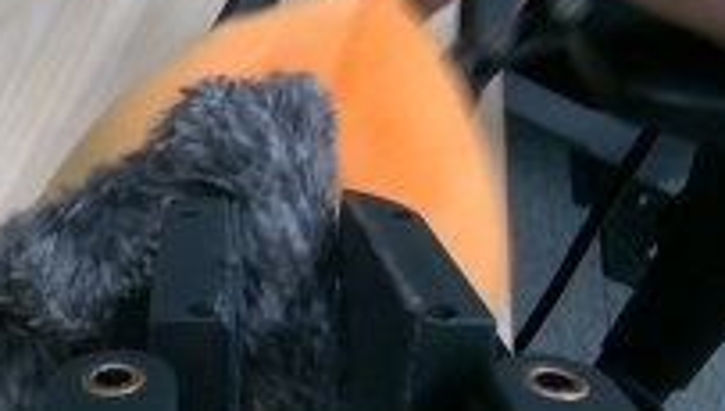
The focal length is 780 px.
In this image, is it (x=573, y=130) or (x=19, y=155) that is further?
(x=573, y=130)

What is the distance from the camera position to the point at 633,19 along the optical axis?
16.63 inches

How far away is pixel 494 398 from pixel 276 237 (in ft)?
0.131

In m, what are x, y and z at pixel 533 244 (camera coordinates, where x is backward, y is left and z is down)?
(-1.436, -0.290, 0.069)

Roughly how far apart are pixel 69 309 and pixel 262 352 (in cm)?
2.8

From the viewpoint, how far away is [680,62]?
1.338 feet

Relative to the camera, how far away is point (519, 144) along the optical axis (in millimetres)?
1611

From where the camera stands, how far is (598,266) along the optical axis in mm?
1471

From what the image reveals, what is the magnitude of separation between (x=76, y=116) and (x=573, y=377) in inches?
10.42

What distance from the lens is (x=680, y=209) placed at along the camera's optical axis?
528 millimetres

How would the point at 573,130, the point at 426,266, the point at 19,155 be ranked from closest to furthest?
the point at 426,266 < the point at 19,155 < the point at 573,130

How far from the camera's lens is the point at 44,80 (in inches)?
12.01

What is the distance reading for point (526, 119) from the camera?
1.668 m

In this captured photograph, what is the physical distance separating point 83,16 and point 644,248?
136.4 centimetres

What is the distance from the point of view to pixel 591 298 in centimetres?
141.3

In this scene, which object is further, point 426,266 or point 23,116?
point 23,116

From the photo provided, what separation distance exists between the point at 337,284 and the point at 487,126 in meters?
0.317

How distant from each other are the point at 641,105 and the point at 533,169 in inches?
47.26

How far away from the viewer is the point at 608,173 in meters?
1.676

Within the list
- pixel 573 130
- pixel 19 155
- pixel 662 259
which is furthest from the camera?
pixel 573 130

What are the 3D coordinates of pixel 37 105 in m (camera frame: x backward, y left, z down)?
(-0.294, 0.130, -0.040)

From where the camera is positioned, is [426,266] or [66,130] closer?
[426,266]

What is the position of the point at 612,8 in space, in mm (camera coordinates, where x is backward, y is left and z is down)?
(-424, -124, -100)
